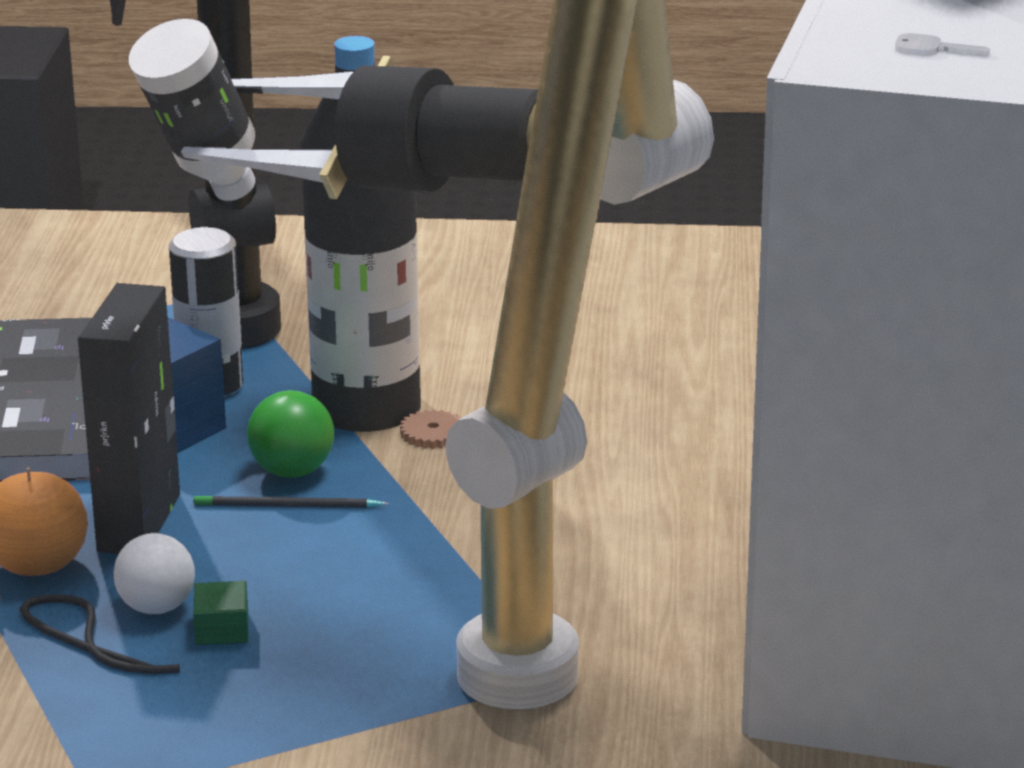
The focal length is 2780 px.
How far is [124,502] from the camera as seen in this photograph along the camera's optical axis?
201.9 centimetres

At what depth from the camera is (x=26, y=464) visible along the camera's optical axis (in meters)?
2.133

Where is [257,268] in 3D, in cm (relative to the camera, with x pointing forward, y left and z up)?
(232.6, 21.3, 9.7)

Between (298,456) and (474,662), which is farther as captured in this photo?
(298,456)

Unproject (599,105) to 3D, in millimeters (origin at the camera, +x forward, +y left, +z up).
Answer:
(1637, -52, 164)

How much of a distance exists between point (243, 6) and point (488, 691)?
0.644m

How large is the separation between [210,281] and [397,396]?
6.84 inches

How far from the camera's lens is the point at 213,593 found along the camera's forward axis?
1.941m

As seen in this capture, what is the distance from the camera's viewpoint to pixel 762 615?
1.786 m

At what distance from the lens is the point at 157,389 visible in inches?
80.12

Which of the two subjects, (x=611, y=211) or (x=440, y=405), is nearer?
(x=440, y=405)

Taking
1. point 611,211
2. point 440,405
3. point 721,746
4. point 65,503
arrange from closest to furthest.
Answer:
point 721,746 → point 65,503 → point 440,405 → point 611,211

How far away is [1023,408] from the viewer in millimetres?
1670

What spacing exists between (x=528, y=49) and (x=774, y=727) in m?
2.928

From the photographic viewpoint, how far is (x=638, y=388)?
7.442 ft

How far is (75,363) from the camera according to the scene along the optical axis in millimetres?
2263

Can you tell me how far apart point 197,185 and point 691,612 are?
257.6cm
